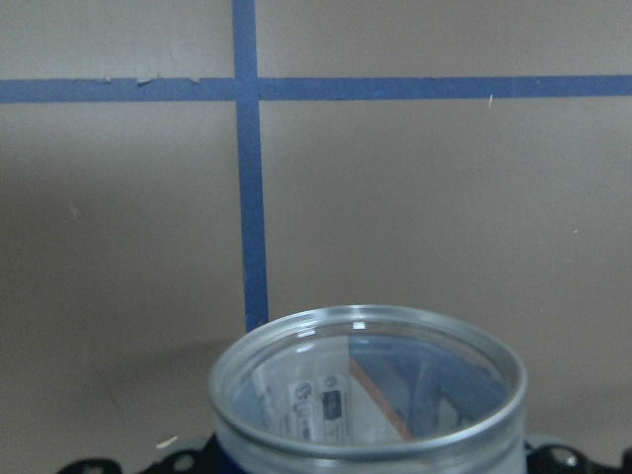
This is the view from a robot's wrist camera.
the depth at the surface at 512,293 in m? Somewhere near 0.209 meters.
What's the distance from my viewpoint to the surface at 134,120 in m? Somewhere near 0.194 meters.
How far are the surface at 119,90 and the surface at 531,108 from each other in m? It comes to 0.182 meters.
